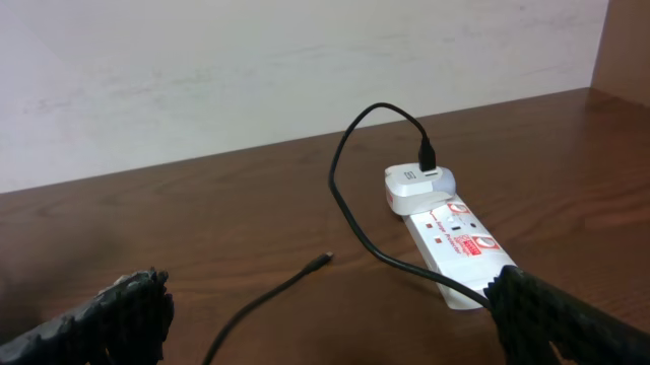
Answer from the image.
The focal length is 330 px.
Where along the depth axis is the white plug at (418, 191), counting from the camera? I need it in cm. 33.0 centimeters.
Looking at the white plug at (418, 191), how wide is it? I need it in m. 0.069 meters.
